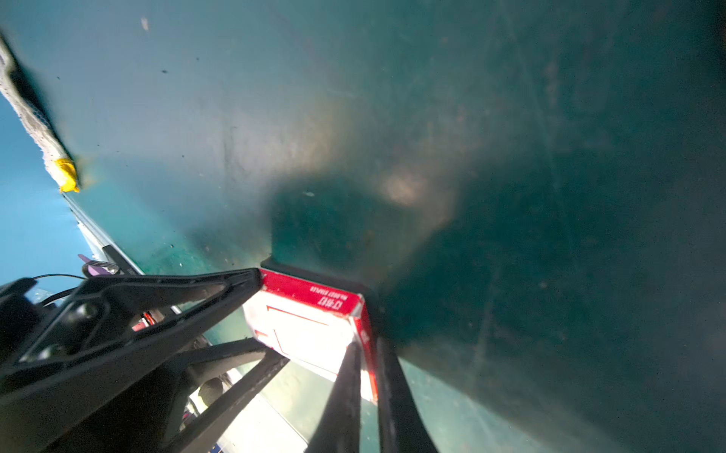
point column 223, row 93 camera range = 10 cm
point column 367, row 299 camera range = 10 cm
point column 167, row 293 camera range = 11 cm
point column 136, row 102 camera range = 15 cm
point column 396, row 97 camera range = 6 cm
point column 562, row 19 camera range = 4 cm
